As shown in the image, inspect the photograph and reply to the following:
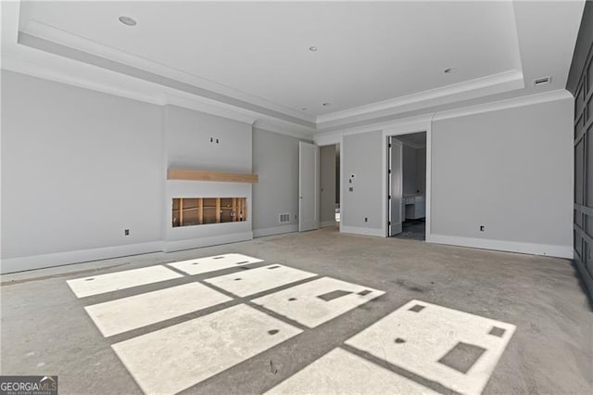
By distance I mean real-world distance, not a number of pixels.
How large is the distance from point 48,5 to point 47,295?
3003 mm

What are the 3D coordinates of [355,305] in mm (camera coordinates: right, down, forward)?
(552, 1013, 2719)

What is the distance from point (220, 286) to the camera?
329 centimetres

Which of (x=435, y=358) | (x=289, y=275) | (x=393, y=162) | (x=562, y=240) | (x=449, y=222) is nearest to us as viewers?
(x=435, y=358)

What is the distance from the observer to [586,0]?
8.38 feet

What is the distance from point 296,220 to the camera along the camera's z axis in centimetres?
802

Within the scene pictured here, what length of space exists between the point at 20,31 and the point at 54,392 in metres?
3.96

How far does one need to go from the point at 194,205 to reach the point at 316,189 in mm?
3695

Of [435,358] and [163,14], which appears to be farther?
[163,14]

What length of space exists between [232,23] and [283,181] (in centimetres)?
459

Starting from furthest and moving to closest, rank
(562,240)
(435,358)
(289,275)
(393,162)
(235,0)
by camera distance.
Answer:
(393,162), (562,240), (289,275), (235,0), (435,358)

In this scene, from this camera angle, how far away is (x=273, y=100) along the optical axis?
6086mm

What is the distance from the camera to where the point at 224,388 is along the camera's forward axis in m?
1.58

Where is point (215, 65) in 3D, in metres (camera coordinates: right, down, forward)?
(-1.24, -2.01, 4.41)

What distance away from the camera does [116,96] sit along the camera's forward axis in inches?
189

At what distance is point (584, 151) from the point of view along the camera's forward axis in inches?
148

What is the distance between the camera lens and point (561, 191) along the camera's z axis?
16.0ft

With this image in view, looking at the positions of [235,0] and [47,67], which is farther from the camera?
[47,67]

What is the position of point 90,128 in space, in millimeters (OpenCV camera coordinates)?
(-3226, -1080, 4531)

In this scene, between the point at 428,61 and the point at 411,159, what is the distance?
703cm

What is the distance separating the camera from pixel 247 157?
6.62 meters

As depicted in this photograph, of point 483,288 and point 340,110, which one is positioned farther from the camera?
point 340,110

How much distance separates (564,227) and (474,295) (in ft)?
10.6
